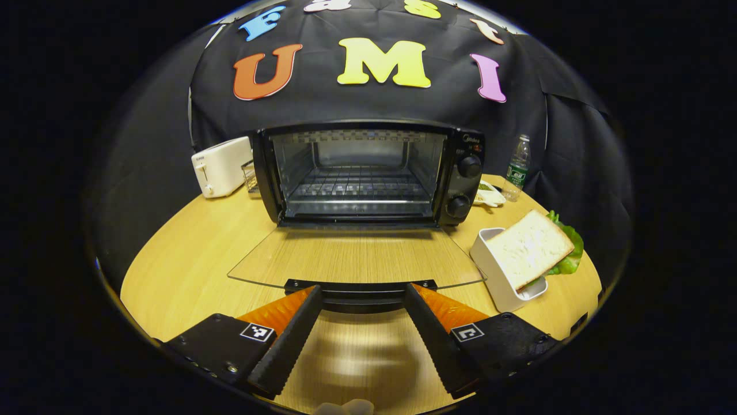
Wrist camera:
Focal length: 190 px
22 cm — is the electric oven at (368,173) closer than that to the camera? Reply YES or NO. NO
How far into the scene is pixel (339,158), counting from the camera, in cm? 44.1 cm
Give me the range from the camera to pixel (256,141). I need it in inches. 7.6 in
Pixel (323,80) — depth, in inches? 17.7 in
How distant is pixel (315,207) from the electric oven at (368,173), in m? 0.176 m
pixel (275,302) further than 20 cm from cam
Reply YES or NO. NO
